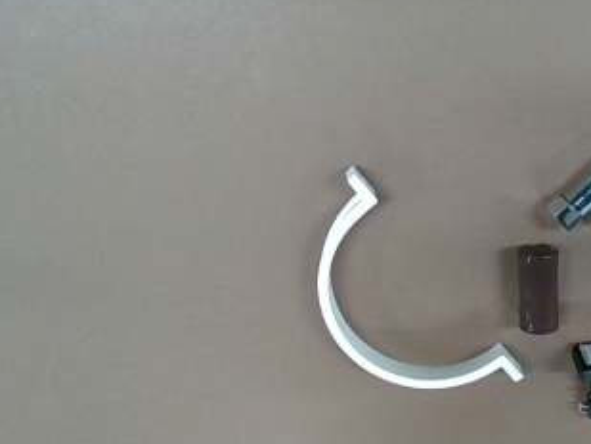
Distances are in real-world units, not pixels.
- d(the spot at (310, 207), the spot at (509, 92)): 16.1 centimetres
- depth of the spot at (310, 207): 53.8 centimetres
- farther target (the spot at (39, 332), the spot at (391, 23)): the spot at (39, 332)
